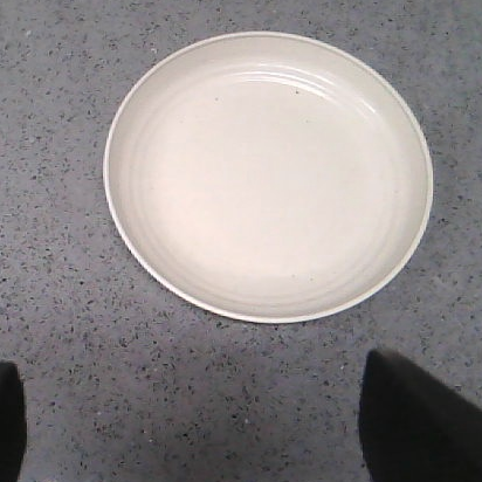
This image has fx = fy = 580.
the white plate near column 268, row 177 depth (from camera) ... 366mm
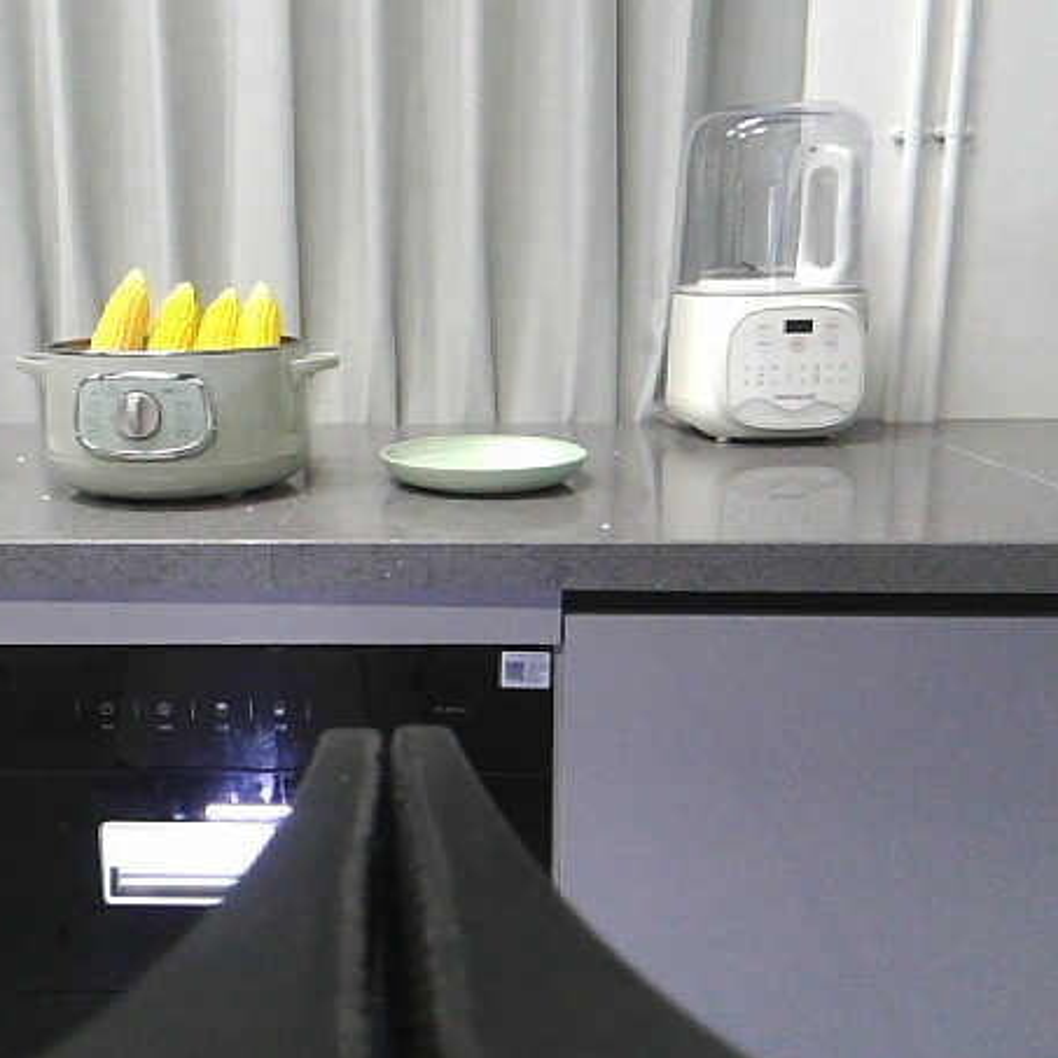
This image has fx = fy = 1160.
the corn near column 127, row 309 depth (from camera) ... 1114mm
